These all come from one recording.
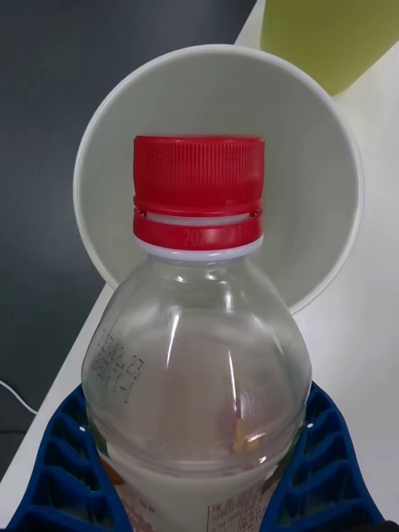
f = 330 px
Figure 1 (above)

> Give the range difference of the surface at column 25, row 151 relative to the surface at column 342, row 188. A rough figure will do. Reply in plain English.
By about 1.0 metres.
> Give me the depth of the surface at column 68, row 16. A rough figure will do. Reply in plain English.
Maybe 1.2 metres.
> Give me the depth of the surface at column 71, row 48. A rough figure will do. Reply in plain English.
1.2 metres, roughly.
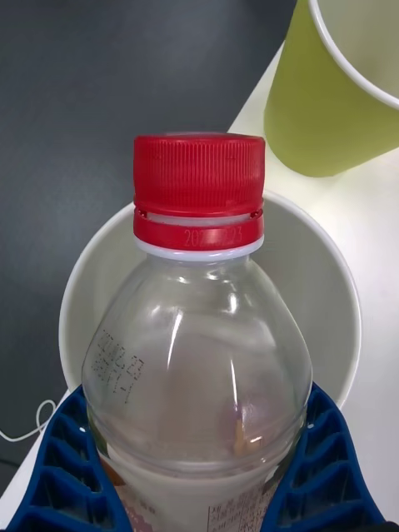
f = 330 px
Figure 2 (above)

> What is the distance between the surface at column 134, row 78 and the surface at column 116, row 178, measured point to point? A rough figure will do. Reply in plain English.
It's about 0.4 metres.
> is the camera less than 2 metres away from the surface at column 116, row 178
yes
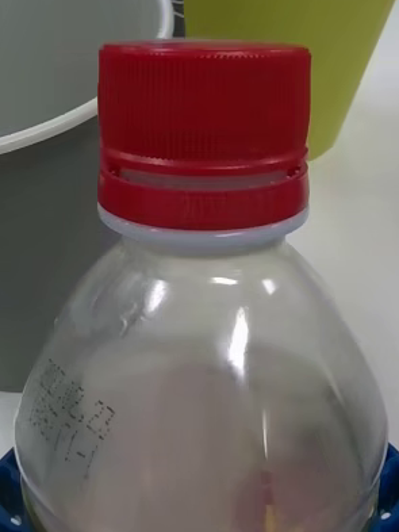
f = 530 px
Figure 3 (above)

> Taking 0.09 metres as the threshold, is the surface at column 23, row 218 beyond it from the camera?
yes
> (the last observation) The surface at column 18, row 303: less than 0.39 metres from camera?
yes
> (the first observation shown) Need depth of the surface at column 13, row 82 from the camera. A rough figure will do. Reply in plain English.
I'd say 1.2 metres.
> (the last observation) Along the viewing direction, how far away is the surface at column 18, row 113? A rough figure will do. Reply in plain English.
It's roughly 0.4 metres from the lens.
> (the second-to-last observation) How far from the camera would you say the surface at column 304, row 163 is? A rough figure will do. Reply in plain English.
It's about 0.4 metres away.
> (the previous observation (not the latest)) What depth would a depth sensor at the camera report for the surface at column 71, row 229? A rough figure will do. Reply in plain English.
It's 1.2 metres away.
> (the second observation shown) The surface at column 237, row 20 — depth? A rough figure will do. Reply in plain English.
That's 1.2 metres.
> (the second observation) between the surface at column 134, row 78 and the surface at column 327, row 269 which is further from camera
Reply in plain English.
That would be the surface at column 134, row 78.
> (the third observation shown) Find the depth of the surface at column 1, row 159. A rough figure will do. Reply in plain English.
Maybe 0.2 metres.
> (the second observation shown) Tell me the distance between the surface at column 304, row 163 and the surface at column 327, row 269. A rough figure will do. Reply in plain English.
I'd say 0.2 metres.
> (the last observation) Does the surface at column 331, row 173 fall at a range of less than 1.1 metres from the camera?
yes
